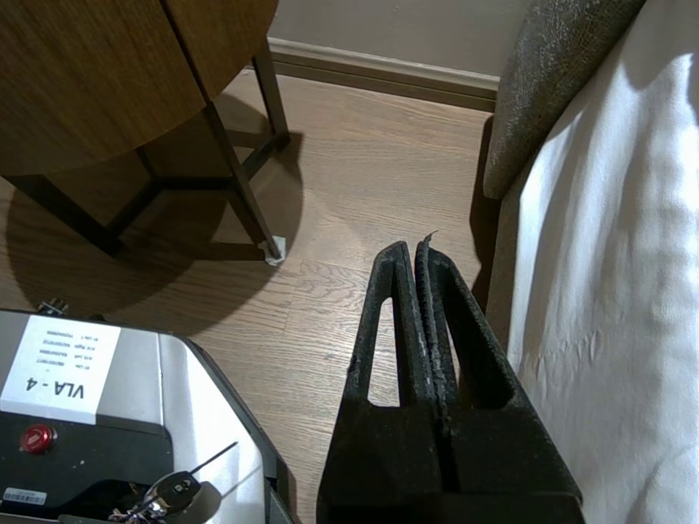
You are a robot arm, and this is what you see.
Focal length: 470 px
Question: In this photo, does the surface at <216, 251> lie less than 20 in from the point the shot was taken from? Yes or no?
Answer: no

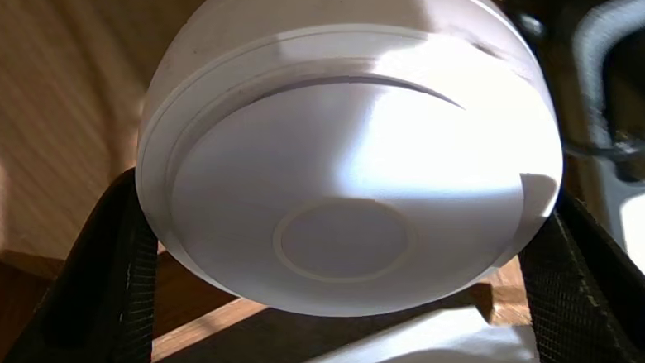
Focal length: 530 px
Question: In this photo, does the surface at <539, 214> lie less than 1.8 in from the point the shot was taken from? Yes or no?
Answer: no

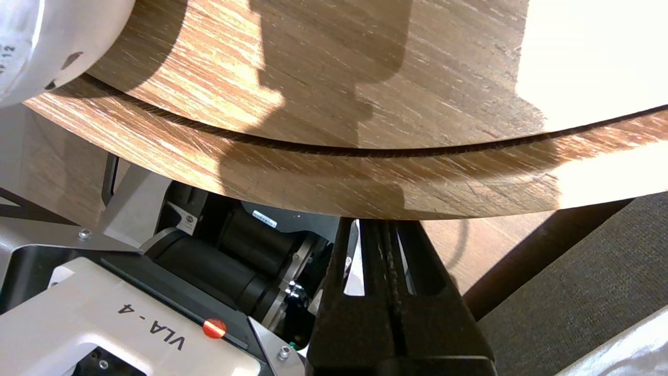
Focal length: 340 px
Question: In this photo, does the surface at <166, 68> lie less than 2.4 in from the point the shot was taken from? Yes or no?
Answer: no

